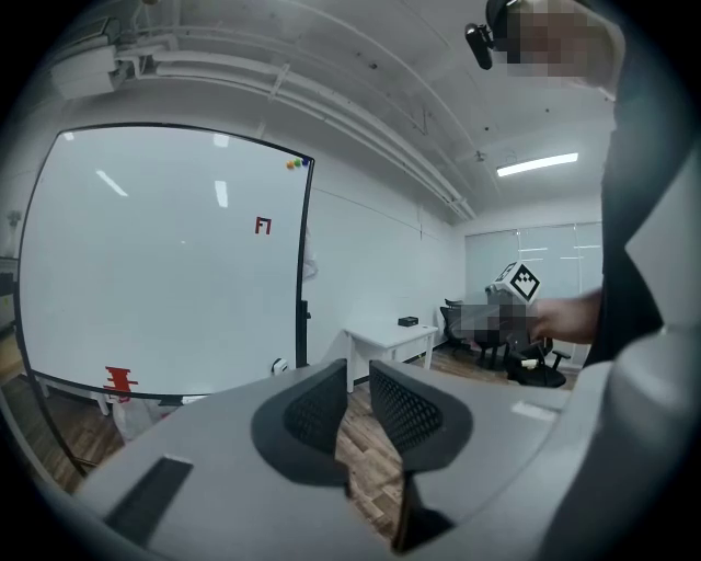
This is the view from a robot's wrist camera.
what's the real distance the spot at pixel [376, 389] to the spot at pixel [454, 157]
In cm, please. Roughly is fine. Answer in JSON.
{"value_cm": 349}
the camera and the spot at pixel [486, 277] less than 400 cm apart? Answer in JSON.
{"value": true}
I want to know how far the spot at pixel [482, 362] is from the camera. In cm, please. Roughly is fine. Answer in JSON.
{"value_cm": 220}
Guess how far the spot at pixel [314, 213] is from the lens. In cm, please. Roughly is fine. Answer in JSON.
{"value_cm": 157}
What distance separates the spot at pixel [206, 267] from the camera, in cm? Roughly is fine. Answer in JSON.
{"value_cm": 40}
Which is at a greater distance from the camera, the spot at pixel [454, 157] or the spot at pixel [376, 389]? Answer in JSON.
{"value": "spot at pixel [454, 157]"}
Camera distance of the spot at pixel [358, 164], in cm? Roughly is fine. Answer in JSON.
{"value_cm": 190}
